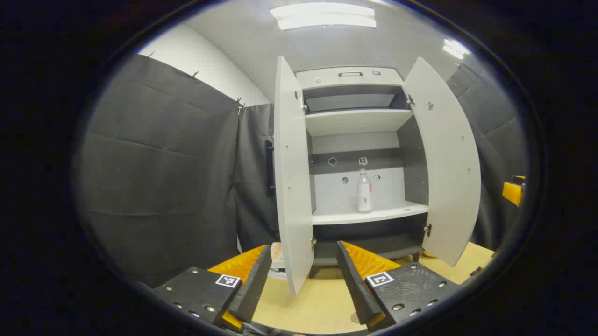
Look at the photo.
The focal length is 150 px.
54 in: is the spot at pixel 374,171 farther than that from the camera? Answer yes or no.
no
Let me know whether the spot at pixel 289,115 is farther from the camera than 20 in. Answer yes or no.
no
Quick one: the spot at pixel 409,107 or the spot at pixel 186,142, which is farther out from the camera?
It's the spot at pixel 186,142.
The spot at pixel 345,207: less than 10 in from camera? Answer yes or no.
no
